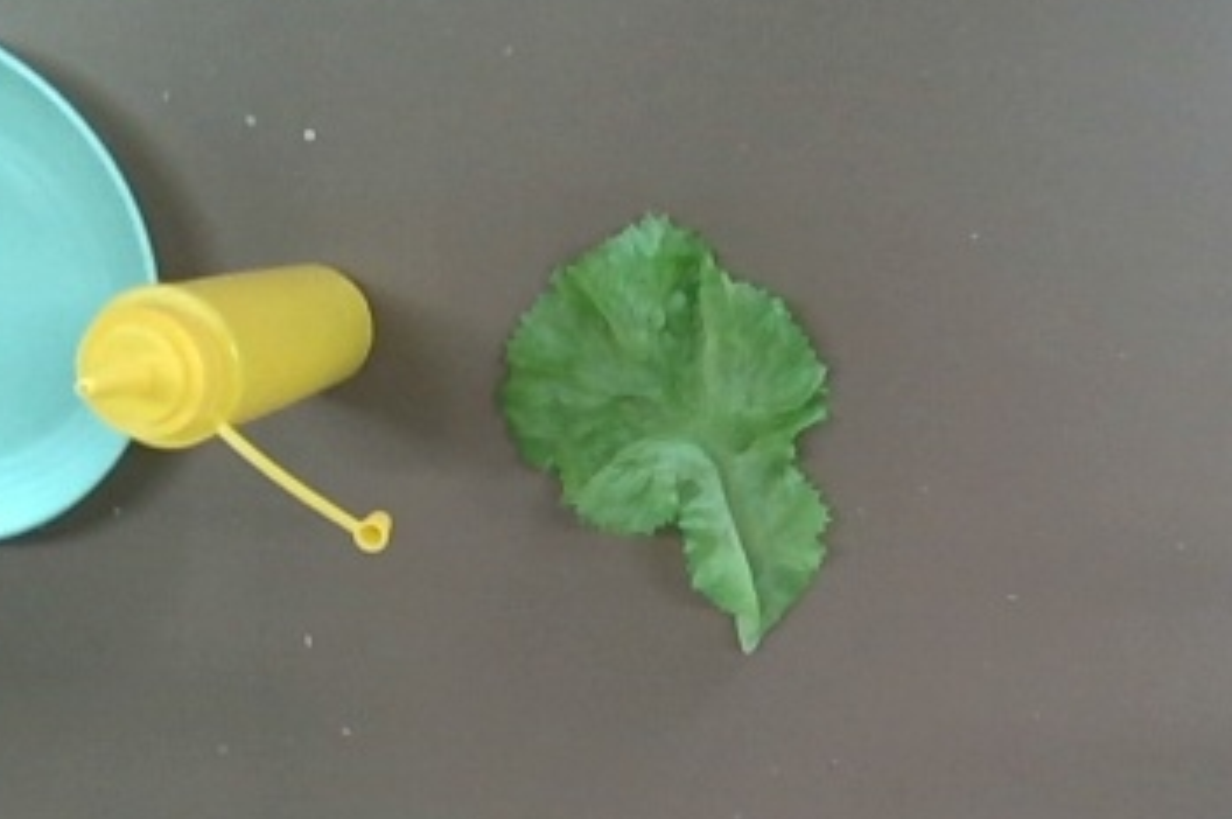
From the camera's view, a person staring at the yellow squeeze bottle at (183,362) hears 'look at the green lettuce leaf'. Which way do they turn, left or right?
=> Right.
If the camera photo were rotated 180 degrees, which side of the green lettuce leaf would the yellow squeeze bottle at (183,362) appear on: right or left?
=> Right.
